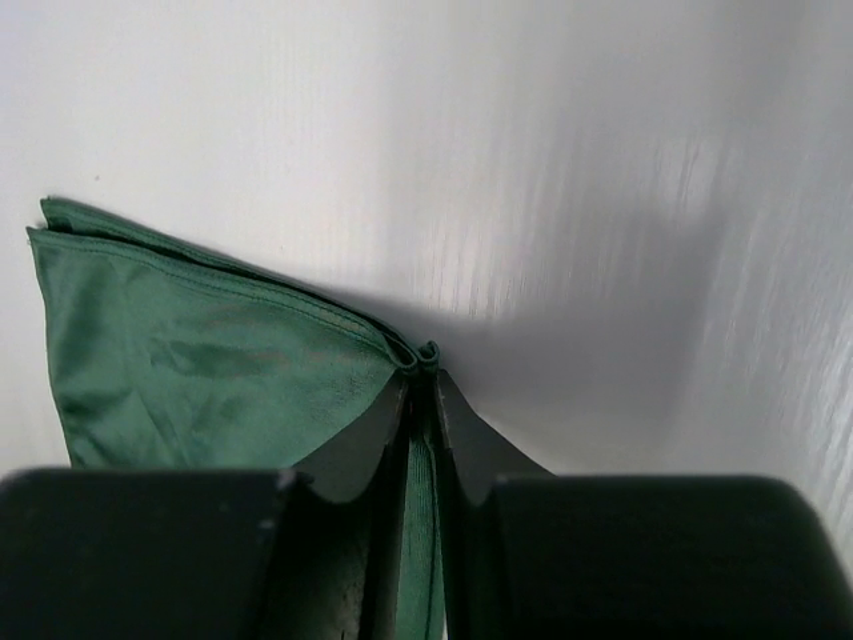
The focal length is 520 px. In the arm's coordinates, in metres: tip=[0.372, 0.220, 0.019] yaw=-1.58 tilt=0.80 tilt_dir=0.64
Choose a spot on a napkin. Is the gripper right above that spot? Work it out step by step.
Napkin: pixel (200, 360)
Going straight down, the gripper lands at: (418, 382)
Gap right in the picture: about -0.100 m
Gap up in the picture: about -0.013 m (measured in the arm's xy plane; from this camera angle, the point appears above the landing spot)
Picture right, in the arm's axes = (cos(yaw), sin(yaw)) = (cos(-1.58), sin(-1.58)) = (-0.009, -1.000)
Picture up, in the arm's axes = (-sin(yaw), cos(yaw)) = (1.000, -0.009)
Move = gap right * picture right + gap up * picture up = -0.100 * (-0.009, -1.000) + (-0.013) * (1.000, -0.009) = (-0.012, 0.100) m
Target = tip + move = (0.372, 0.220) + (-0.012, 0.100) = (0.360, 0.320) m
Distance to move = sqrt((-0.012)^2 + 0.100^2) = 0.101 m
Lined up (within 0.02 m)? 0.101 >= 0.02, so no
